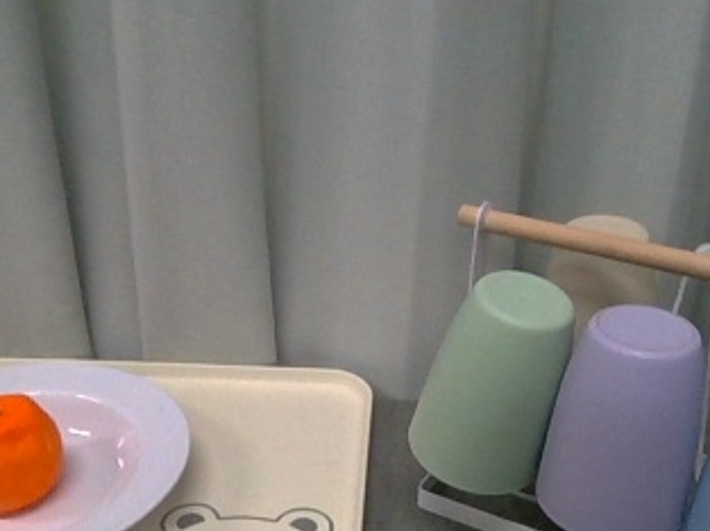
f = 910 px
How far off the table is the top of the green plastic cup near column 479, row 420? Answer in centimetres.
16.3 cm
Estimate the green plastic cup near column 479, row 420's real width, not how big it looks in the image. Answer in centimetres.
6.6 cm
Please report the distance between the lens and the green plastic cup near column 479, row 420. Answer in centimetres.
47.5 cm
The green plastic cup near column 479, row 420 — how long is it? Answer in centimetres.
12.1 cm
